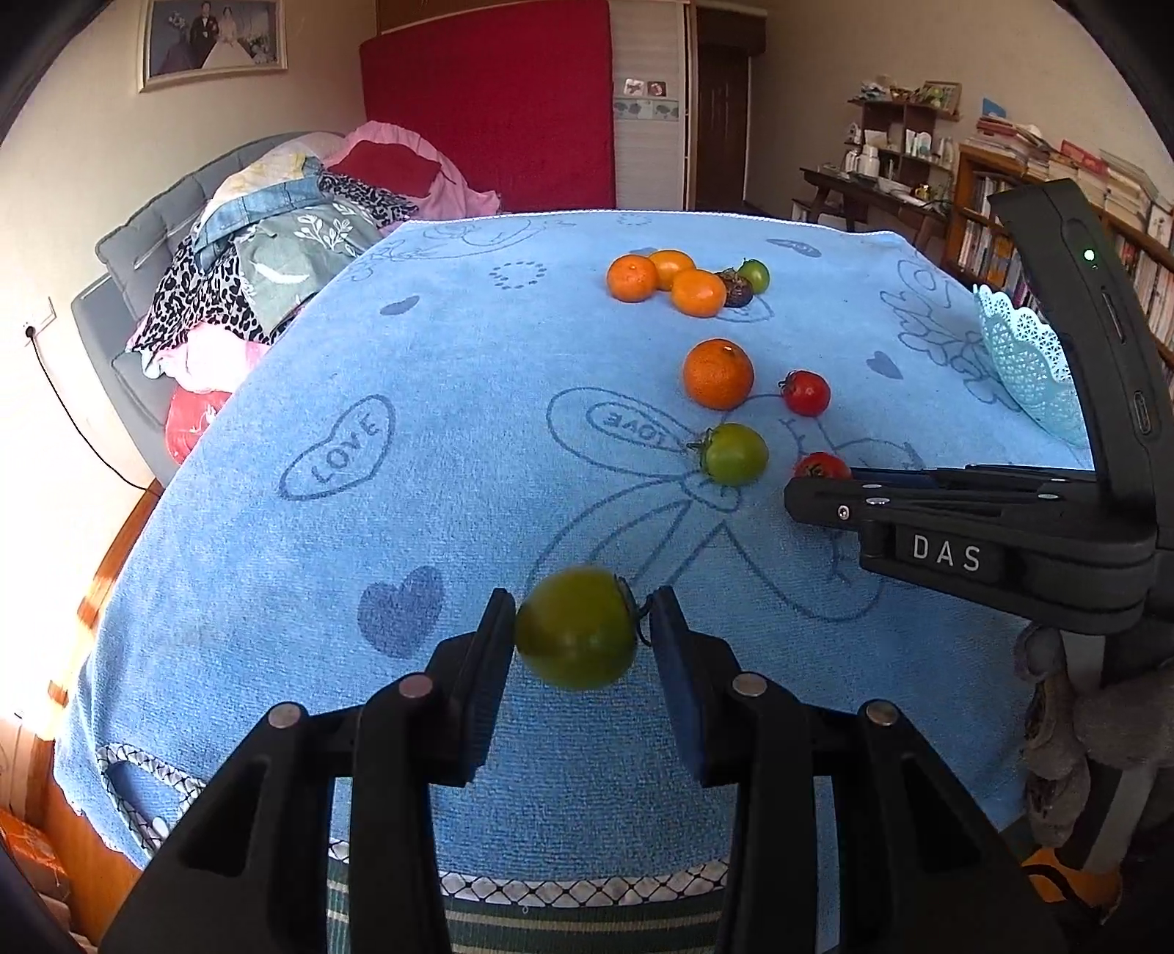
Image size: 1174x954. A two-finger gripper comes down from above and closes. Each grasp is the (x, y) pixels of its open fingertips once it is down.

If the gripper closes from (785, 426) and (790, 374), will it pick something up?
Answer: Yes

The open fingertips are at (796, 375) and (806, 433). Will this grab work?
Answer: Yes

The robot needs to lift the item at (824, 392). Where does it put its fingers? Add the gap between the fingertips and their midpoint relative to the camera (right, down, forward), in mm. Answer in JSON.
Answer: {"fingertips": [[770, 371], [844, 433]], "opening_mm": 63, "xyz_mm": [129, -49, 235]}

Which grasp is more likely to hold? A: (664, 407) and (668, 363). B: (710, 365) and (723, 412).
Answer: B

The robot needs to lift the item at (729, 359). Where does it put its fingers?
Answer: [[668, 379], [759, 407]]

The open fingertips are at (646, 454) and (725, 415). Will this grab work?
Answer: No

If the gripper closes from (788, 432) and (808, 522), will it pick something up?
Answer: No

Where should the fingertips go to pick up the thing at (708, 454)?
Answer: [[719, 418], [751, 525]]

